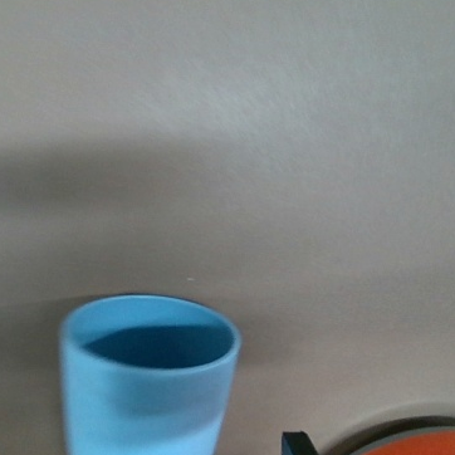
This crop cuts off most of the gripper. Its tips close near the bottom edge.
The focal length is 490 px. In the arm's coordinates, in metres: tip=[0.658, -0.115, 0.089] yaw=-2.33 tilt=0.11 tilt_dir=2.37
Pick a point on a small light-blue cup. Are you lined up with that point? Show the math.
Small light-blue cup: at (150, 394)
Going straight down, the gripper lands at: (143, 396)
Gap right in the image ~ 0.002 m
Gap up in the image ~ 0.001 m
Image right, in the arm's axes = (cos(yaw), sin(yaw)) = (cos(-2.33), sin(-2.33)) = (-0.688, -0.725)
Image up, in the arm's axes = (-sin(yaw), cos(yaw)) = (0.725, -0.688)
Move = gap right * image right + gap up * image up = 0.002 * (-0.688, -0.725) + 0.001 * (0.725, -0.688) = (-0.001, -0.002) m
Goal = tip + move = (0.658, -0.115) + (-0.001, -0.002) = (0.657, -0.117) m
Distance to move = sqrt((-0.001)**2 + (-0.002)**2) = 0.002 m
Lined up (within 0.02 m)? 0.002 < 0.02, so yes
